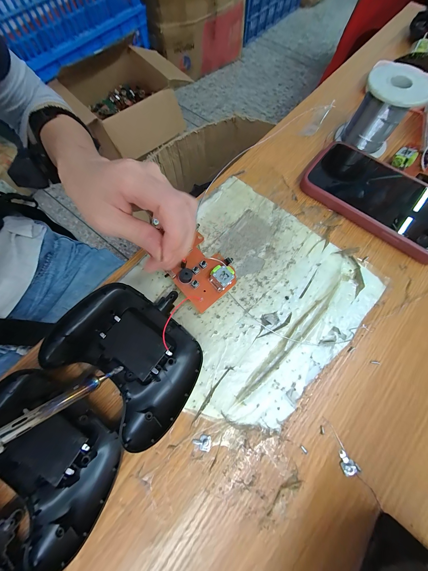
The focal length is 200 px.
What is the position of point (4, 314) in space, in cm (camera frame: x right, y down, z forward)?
(-24.6, 3.4, 24.0)

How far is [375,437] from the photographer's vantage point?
16.7 centimetres

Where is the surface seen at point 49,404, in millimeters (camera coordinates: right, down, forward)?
(-87, 63, 108)

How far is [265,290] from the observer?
20.2 centimetres

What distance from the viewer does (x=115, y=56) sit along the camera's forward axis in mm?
972

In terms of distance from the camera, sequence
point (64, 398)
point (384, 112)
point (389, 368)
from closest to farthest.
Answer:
point (64, 398) < point (389, 368) < point (384, 112)

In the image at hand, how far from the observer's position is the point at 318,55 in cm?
152.4

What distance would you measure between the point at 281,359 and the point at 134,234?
0.159 m

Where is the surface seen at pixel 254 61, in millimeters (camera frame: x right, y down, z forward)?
(290, -1617, 1475)

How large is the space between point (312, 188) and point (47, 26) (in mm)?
1284

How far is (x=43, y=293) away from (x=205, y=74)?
1879mm

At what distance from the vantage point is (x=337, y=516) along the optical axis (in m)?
0.150

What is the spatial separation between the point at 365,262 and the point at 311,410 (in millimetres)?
152

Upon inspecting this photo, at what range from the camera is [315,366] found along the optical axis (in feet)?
0.589

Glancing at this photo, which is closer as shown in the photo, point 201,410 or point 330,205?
point 201,410

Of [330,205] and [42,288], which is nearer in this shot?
[330,205]

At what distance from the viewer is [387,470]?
15.9 cm

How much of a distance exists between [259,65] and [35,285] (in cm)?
204.8

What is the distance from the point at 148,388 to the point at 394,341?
0.740ft

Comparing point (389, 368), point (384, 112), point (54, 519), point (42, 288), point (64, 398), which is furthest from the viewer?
point (42, 288)

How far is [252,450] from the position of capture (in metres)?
0.163

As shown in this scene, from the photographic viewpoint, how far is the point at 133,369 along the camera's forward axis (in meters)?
0.166

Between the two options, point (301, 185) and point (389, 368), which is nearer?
point (389, 368)
